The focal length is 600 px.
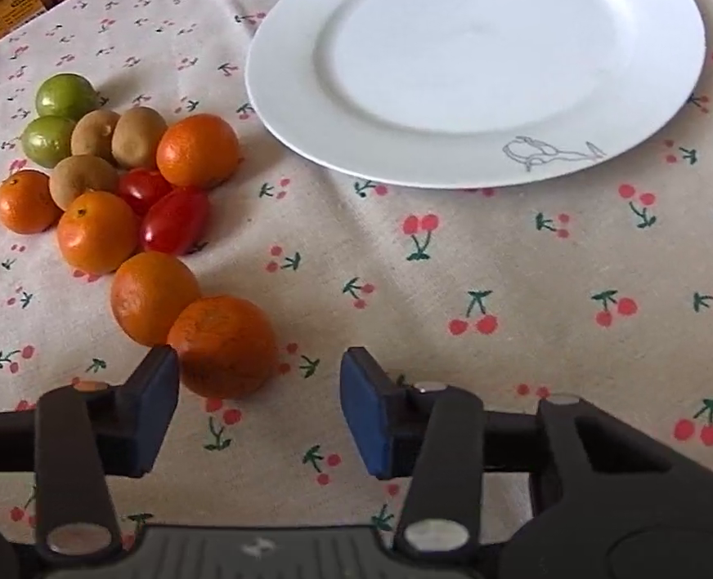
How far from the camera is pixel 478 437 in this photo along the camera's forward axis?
0.085 meters

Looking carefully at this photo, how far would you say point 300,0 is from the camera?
0.285m

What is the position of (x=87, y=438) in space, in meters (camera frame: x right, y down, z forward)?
(-0.036, 0.021, 0.076)

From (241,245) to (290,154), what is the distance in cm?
4.5

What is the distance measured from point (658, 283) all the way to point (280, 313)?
12.2 centimetres

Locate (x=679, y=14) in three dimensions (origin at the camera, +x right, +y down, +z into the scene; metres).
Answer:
(0.142, -0.109, 0.213)

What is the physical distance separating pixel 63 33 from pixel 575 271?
0.379m

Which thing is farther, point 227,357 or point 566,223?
point 566,223

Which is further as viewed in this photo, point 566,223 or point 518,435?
point 566,223

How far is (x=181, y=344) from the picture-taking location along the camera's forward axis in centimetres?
17.0

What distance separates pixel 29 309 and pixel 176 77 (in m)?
0.147

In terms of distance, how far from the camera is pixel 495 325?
0.587 feet

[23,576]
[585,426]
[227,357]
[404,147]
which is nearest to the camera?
[23,576]

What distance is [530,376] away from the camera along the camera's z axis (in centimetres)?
16.8

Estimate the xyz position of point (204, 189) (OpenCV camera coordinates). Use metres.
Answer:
(-0.059, -0.039, 0.232)

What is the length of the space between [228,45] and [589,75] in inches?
7.33

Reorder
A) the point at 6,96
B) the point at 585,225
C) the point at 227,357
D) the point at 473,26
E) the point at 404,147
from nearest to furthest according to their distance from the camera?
1. the point at 227,357
2. the point at 585,225
3. the point at 404,147
4. the point at 473,26
5. the point at 6,96

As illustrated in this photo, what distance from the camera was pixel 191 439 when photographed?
7.01 inches

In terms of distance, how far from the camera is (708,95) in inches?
8.07

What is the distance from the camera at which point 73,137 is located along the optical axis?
250mm

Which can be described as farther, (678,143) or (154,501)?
(678,143)

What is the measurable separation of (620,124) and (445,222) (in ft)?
0.233

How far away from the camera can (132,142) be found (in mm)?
239
